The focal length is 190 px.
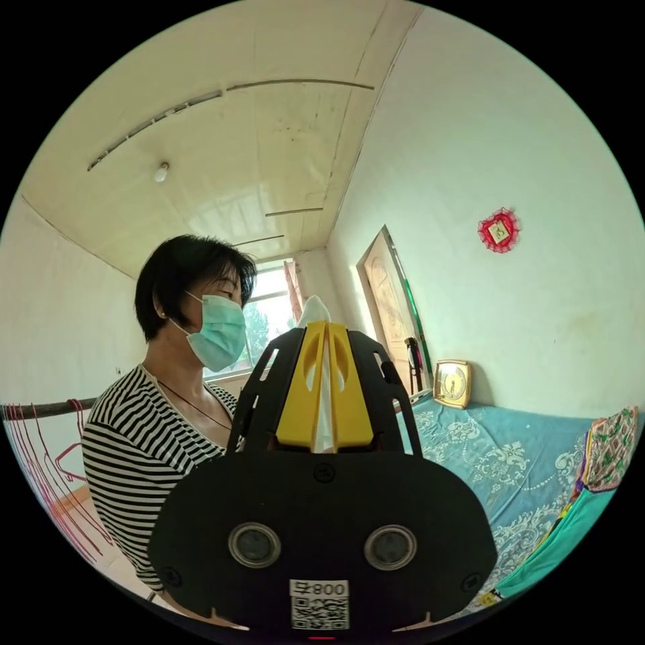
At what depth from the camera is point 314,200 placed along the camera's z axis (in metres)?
2.579

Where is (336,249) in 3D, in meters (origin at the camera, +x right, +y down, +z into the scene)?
(0.293, -1.606, 3.678)

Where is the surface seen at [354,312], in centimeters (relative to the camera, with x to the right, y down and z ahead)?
(61.0, -29.9, 357.3)

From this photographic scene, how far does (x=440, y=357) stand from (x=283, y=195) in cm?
285.6

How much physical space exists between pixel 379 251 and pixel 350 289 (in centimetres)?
134.1

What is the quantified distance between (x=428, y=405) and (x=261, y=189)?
3163mm

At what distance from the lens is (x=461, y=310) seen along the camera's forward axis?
1.239 meters

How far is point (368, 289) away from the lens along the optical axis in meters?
2.925

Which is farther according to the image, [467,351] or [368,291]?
[368,291]

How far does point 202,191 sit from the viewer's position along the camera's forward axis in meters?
1.671

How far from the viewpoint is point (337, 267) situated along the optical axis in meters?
3.876

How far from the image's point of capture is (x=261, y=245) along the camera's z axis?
136.92 inches

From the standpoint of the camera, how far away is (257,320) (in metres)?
4.180

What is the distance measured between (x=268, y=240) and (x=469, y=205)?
3.349 m

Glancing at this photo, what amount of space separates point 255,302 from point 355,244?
8.758ft

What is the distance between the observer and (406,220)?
1570mm

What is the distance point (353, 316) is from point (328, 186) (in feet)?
7.757

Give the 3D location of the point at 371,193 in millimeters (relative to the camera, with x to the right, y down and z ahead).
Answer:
(607, -1650, 1937)

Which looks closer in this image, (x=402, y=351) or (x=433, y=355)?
(x=433, y=355)

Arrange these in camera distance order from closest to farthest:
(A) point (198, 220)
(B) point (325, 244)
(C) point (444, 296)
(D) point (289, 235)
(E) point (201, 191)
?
(C) point (444, 296)
(E) point (201, 191)
(A) point (198, 220)
(D) point (289, 235)
(B) point (325, 244)

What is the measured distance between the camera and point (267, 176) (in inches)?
72.37

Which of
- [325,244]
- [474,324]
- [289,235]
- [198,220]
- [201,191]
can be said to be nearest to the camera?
[474,324]

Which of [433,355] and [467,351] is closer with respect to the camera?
[467,351]
